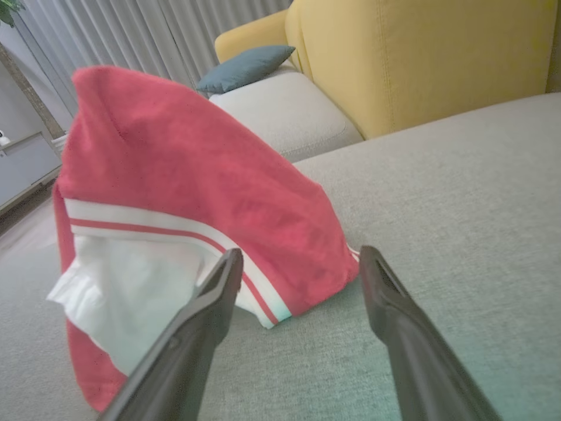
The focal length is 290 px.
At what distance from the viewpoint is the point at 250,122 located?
2.390 ft

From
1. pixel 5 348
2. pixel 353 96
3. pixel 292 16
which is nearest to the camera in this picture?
pixel 5 348

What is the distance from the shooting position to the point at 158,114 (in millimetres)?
169

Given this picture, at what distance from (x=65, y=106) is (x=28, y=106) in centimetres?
55.9

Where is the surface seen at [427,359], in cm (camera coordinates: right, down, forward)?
(3.3, 3.4, 6.0)

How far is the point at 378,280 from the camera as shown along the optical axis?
0.085 m

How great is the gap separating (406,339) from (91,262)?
160 millimetres

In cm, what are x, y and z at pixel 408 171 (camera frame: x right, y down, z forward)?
(12.3, -3.8, 27.5)

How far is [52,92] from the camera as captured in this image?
3441 mm

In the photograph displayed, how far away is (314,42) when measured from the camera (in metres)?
1.066

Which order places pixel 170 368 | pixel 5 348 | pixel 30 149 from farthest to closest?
pixel 30 149
pixel 5 348
pixel 170 368

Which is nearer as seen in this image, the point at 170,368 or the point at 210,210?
the point at 170,368

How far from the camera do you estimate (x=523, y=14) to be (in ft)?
1.367

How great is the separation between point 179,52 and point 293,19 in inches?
90.24

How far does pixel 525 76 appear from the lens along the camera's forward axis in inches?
18.15

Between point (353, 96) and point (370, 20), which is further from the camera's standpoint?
point (353, 96)

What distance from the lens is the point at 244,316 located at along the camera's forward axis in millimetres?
186

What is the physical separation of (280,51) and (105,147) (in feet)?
5.482

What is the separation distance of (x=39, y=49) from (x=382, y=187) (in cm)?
440.9

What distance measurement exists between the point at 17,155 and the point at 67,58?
1573mm

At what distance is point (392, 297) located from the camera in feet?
0.254

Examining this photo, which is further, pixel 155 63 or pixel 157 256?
pixel 155 63

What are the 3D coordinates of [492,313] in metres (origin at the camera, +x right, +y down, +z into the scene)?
(0.109, 0.053, 0.137)
